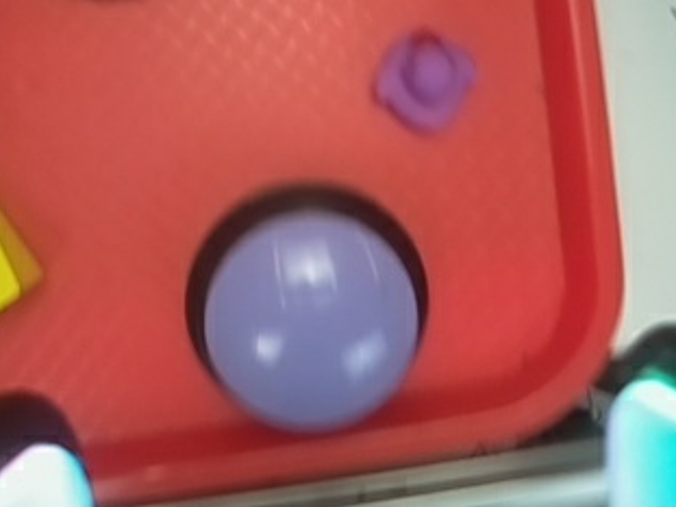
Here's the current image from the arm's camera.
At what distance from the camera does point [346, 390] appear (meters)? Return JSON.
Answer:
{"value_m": 0.241}
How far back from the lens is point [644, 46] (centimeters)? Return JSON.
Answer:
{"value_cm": 26.6}
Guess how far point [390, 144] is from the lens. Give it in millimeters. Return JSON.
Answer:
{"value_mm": 262}
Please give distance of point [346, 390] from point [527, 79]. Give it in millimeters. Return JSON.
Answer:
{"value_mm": 131}
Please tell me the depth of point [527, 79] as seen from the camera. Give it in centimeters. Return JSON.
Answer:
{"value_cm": 26.3}
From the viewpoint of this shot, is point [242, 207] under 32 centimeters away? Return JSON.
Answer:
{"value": true}
